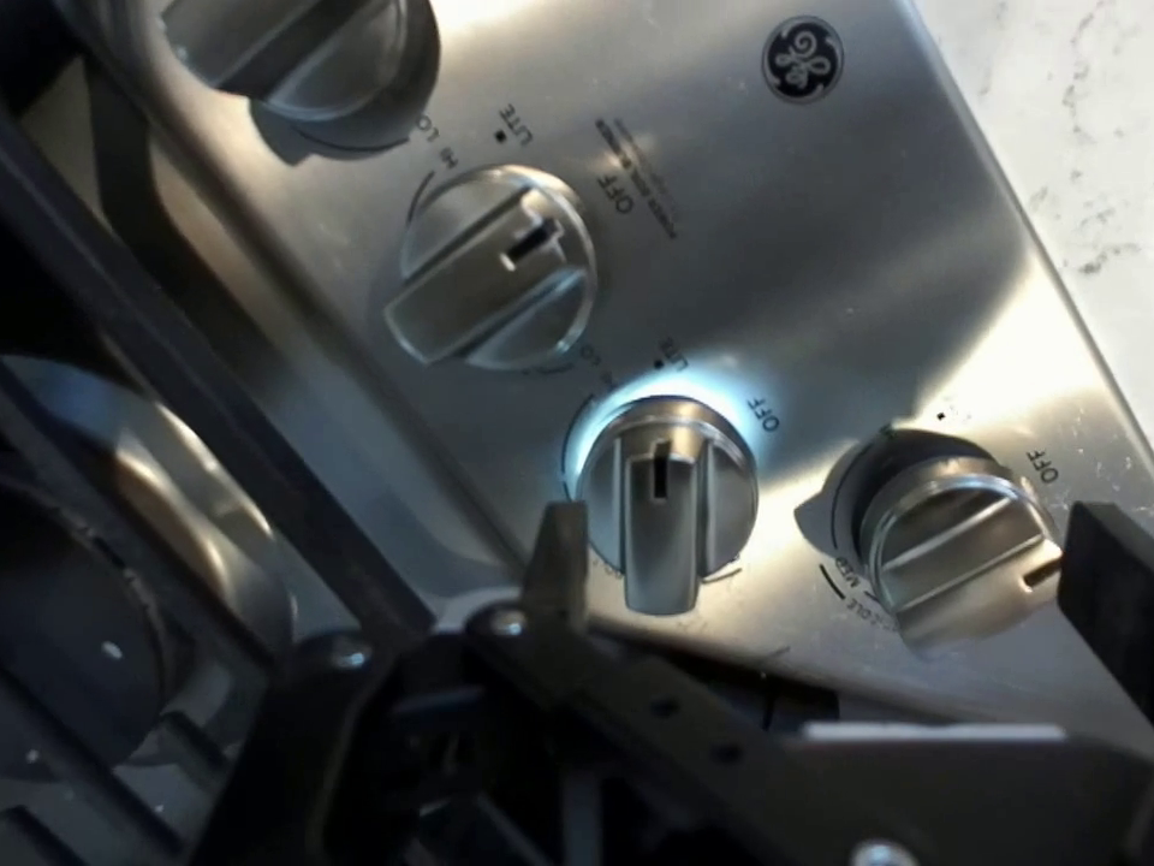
**Could a parallel gripper set to 2 cm close around the knob at (x=664, y=485)? (Y/N)**
N.

**The stove at (x=791, y=386) to the knob at (x=664, y=485), how far in cm? Leave out the unit.**
4.5

